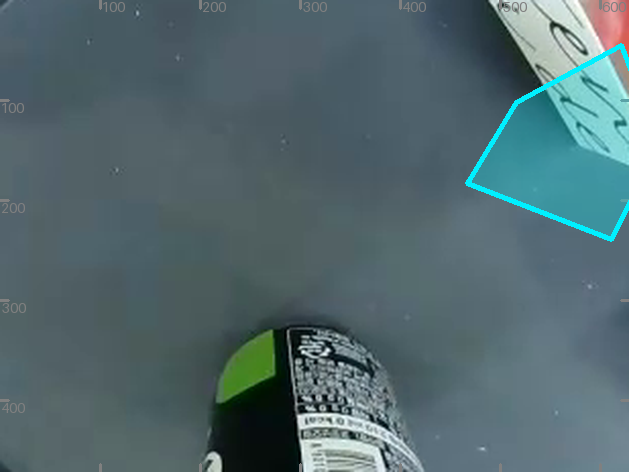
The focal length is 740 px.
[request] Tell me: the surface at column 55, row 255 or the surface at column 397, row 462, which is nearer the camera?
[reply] surface at column 397, row 462
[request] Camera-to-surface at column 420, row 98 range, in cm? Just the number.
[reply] 18.5
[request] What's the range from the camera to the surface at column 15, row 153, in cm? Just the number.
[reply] 18.1
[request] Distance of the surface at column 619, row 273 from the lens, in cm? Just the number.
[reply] 20.5
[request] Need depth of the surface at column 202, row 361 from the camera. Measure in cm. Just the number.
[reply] 20.2
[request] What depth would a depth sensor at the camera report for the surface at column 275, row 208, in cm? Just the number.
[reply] 19.1
